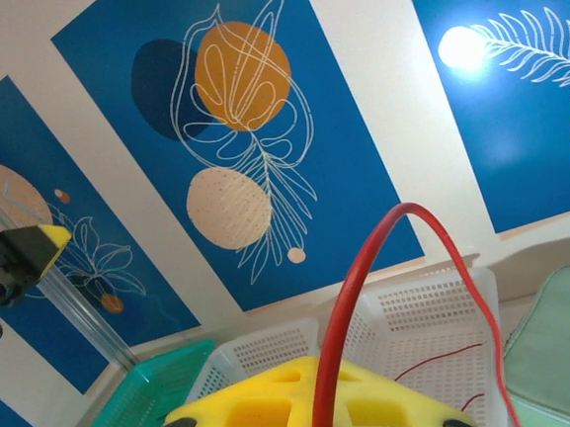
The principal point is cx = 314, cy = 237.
Give me the signed offset of the bright glare from the camera along each of the axes x right, y down, z forward, in centimeters.
(20.4, -26.5, 53.1)

